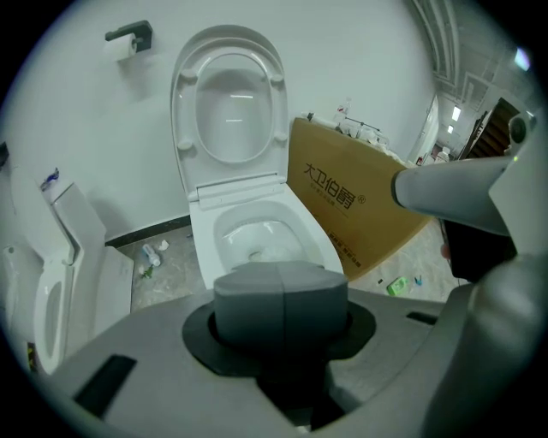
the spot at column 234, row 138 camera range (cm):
38
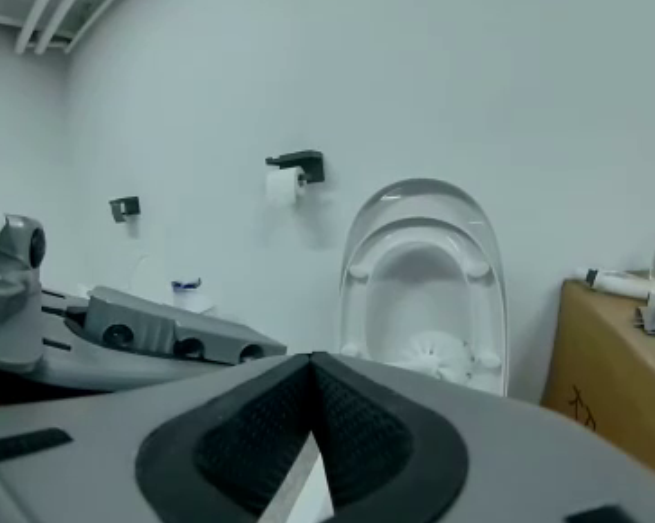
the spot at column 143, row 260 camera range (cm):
95
